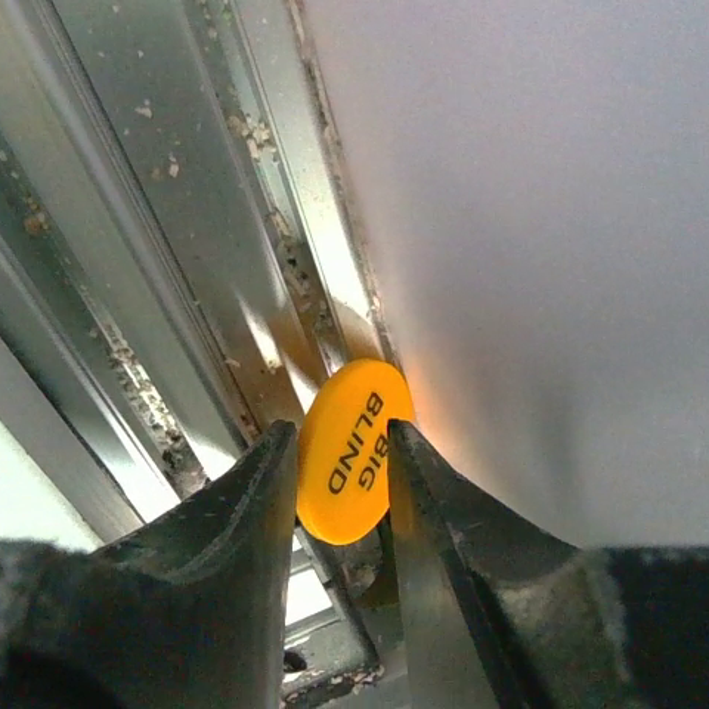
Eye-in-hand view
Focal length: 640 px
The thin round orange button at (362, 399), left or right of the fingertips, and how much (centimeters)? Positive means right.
+0.5
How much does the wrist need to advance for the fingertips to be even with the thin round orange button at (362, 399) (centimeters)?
1.0
